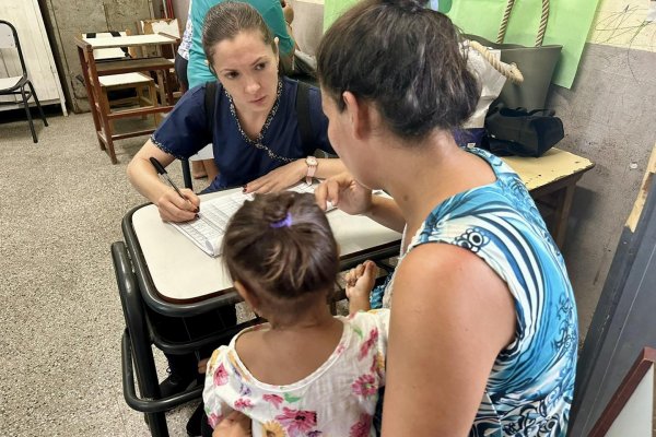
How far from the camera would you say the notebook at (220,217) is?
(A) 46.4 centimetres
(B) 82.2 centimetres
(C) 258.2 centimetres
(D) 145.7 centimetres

D

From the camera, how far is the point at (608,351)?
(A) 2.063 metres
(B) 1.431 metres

B

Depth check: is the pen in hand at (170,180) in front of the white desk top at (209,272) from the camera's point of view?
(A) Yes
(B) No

B

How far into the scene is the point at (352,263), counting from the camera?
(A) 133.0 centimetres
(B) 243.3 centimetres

A

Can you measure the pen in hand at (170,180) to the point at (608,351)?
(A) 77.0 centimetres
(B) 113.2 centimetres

B

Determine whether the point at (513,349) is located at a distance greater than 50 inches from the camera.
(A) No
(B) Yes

A

